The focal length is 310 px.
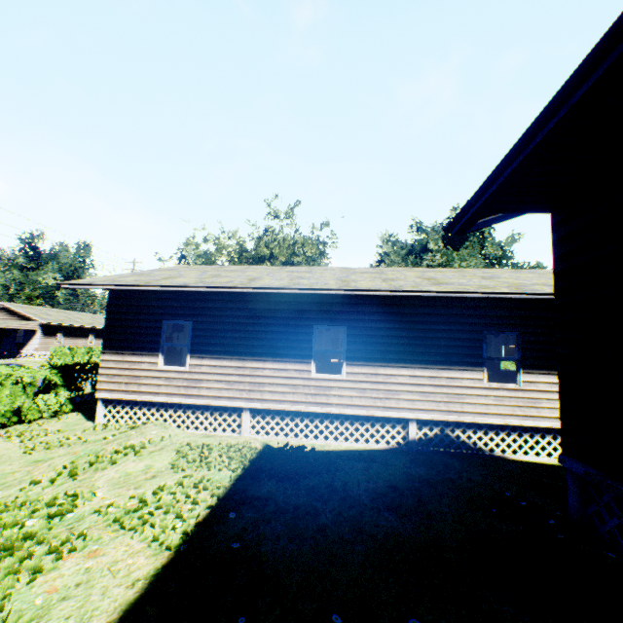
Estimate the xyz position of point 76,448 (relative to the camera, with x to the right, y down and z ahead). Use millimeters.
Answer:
(-5601, 3259, 7422)

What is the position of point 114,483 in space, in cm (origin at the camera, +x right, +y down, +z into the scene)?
(-294, 256, 464)

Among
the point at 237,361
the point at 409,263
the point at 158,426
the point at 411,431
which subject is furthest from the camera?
the point at 409,263

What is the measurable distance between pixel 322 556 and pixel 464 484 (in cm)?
302

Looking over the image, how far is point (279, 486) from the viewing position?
466 cm

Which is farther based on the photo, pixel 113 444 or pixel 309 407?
pixel 309 407

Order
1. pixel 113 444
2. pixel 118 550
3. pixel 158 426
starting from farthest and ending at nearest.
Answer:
pixel 158 426, pixel 113 444, pixel 118 550

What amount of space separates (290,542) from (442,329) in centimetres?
751

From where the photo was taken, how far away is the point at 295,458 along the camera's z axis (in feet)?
19.0

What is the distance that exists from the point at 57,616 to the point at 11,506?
2.30 meters

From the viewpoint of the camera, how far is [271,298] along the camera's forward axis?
394 inches

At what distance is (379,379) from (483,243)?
270 ft

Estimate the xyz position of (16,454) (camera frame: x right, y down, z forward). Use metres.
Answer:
(-6.80, 3.28, 7.17)

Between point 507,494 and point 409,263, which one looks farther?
point 409,263

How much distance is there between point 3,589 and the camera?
7.89ft

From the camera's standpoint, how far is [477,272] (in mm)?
13125

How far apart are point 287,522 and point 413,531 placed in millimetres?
1476

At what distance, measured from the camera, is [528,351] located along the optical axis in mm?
8961

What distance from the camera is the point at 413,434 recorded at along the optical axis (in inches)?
356

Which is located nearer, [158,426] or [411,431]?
[158,426]

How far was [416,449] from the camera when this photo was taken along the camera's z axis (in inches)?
356

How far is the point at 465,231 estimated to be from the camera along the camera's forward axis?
5.09 m

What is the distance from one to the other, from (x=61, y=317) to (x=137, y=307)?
4026 cm
